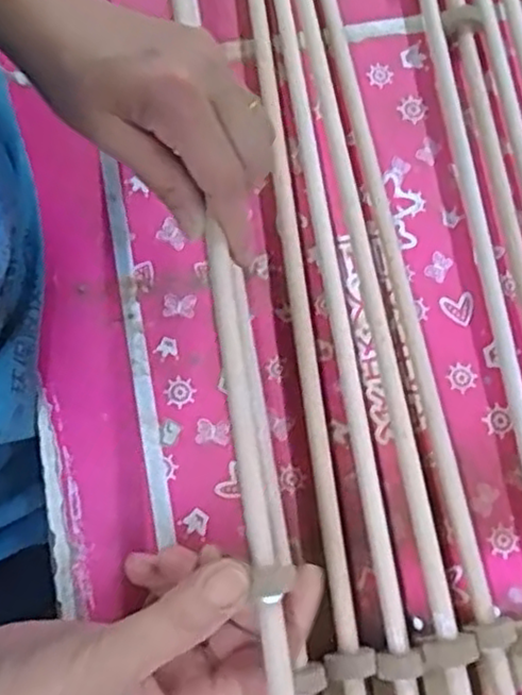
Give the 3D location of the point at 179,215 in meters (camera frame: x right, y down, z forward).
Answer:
(-0.039, -0.065, 0.342)

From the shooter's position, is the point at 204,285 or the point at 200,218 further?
the point at 204,285

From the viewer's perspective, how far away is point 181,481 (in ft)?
1.28

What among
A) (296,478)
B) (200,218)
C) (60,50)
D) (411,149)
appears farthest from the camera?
(411,149)

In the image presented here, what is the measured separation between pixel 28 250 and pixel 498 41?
0.32m

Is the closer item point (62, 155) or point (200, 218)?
point (200, 218)

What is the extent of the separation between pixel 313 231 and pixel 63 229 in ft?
0.48

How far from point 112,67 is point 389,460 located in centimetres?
24.2

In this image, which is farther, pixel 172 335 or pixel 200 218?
pixel 172 335

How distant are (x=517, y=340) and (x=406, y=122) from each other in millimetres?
153

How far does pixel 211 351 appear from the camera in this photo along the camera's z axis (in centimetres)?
40.6

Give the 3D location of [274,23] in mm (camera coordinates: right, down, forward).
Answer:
(10, -209, 444)

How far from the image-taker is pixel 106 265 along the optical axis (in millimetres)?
417

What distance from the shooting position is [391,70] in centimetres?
44.3

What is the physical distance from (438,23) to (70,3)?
0.794 feet

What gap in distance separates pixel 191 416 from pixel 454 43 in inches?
11.22

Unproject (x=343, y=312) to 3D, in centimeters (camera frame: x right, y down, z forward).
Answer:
(4.9, -2.1, 40.7)

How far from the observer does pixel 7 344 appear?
37.6cm

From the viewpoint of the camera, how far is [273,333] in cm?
40.8

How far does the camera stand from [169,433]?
395mm

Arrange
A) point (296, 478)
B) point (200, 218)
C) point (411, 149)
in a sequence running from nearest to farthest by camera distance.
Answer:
point (200, 218)
point (296, 478)
point (411, 149)

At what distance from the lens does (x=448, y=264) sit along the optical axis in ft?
1.35

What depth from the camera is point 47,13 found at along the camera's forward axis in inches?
12.26
